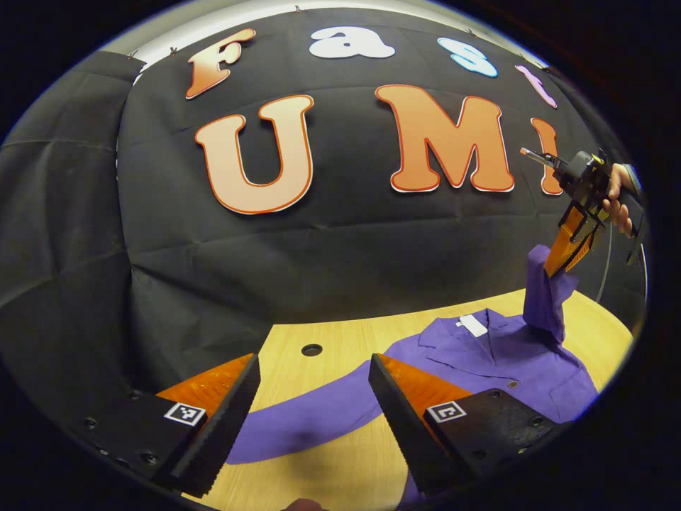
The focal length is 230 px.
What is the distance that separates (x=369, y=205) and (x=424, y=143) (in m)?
0.232

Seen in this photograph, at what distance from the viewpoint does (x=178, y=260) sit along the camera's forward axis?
0.565 m

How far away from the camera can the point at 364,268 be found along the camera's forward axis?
0.625 meters

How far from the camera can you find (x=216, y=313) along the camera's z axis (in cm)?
65.7

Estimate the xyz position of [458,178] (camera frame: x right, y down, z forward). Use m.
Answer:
(0.310, -0.222, 0.497)

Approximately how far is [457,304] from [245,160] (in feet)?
2.652

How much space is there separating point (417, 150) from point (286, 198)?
35.2 centimetres

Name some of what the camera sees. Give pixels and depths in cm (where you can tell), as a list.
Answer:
- flat sleeve [311,419]: 30.8 cm
- lifted sleeve [545,294]

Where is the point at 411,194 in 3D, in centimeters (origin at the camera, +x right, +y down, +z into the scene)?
(18.0, -17.0, 52.8)

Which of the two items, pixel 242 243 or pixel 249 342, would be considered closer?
pixel 242 243

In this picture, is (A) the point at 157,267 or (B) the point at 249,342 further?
(B) the point at 249,342

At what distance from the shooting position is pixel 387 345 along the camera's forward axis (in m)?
0.532

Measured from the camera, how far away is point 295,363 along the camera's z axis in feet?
1.584

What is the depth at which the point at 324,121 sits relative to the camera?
0.449m

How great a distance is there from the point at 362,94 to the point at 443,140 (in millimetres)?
232

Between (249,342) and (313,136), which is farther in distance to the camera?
(249,342)

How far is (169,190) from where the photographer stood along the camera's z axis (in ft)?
1.616

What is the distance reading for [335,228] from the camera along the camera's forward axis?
0.568 meters
